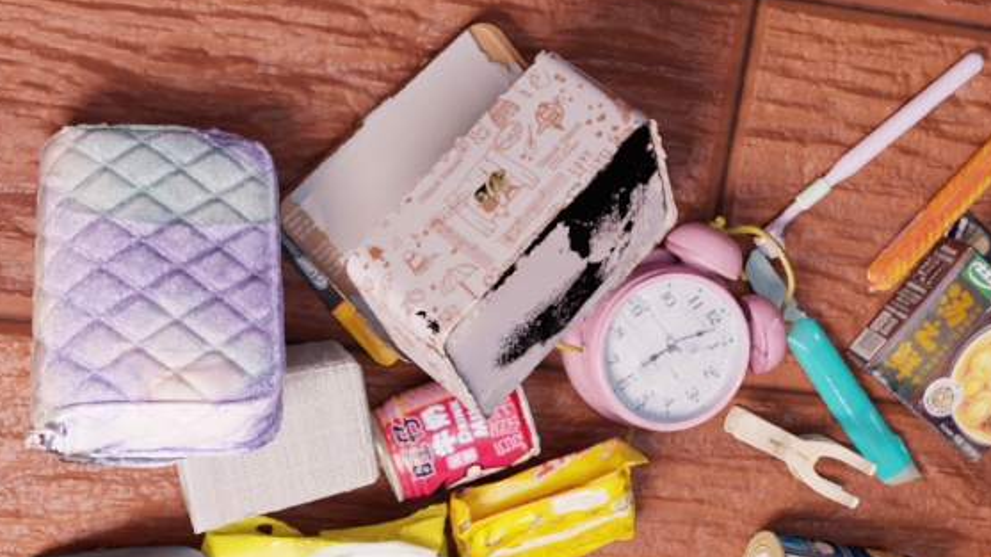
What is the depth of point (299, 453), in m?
0.932
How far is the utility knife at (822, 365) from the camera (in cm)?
109.3
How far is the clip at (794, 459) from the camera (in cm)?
107.7
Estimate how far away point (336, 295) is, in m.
0.990
